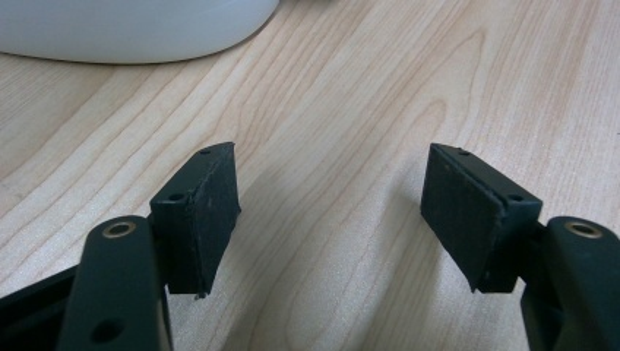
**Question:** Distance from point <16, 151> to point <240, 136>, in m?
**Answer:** 0.081

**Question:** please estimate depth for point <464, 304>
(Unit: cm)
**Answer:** 9.4

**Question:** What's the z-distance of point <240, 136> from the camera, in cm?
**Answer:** 11.9

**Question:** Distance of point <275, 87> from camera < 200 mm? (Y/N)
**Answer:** Y

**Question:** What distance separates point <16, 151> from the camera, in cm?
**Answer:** 11.5

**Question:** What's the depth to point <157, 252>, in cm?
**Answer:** 6.7

